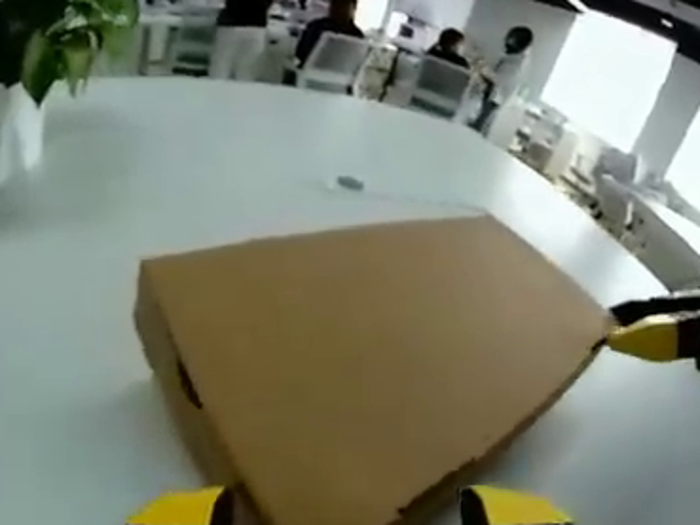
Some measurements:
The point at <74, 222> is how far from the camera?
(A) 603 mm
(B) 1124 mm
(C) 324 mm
(C) 324 mm

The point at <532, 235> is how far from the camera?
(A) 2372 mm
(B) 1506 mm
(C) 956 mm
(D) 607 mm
(D) 607 mm

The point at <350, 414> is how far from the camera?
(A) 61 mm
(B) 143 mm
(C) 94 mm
(B) 143 mm

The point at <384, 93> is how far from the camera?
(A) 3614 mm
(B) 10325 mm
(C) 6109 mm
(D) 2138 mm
(A) 3614 mm

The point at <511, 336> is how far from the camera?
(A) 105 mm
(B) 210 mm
(B) 210 mm

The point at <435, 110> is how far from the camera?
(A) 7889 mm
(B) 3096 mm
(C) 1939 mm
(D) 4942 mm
(B) 3096 mm

